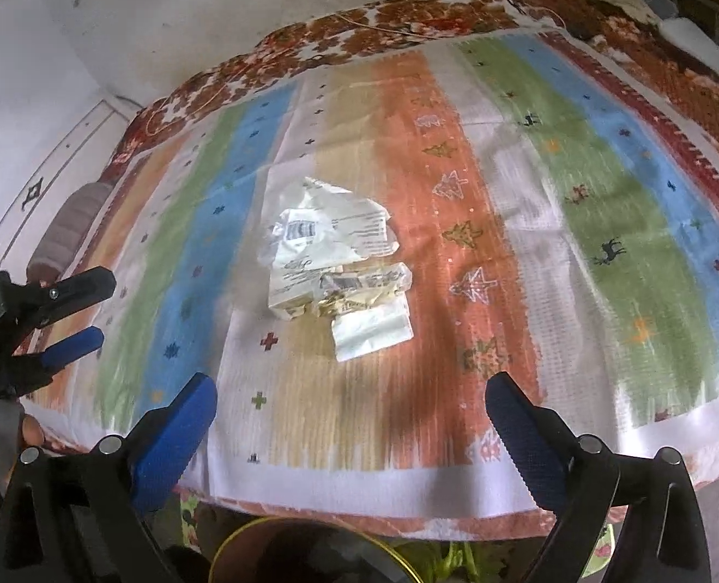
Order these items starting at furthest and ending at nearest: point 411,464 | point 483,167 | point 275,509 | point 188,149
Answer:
point 188,149 > point 483,167 > point 275,509 > point 411,464

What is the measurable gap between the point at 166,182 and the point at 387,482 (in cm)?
73.2

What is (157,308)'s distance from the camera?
0.40 m

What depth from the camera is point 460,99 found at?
1.460ft

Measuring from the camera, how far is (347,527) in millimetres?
235

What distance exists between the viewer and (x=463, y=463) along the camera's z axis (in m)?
0.20

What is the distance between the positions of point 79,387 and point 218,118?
2.366 ft

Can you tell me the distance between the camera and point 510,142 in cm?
35.8

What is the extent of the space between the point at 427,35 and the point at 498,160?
590mm

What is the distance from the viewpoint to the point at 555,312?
9.44 inches

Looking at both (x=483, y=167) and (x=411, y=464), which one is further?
(x=483, y=167)

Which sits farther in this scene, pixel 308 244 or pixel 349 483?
pixel 308 244

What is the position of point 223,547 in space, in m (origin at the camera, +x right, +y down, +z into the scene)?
(-0.138, 0.269, 0.251)

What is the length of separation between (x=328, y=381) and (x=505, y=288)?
16.7 cm

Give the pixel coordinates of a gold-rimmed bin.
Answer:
[321,582]

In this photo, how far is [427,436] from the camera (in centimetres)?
21.9

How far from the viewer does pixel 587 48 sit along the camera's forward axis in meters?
0.46

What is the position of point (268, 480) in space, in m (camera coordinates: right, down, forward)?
(-0.075, 0.159, 0.240)
